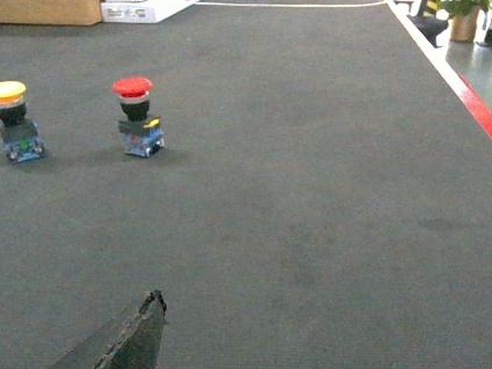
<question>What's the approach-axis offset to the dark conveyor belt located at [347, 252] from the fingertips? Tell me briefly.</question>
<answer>Roughly 22.6 centimetres ahead of the tips.</answer>
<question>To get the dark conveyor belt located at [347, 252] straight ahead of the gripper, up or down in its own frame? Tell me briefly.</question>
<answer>Move the gripper down.</answer>
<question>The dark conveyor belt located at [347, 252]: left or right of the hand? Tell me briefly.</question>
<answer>It's right for the dark conveyor belt located at [347, 252].</answer>
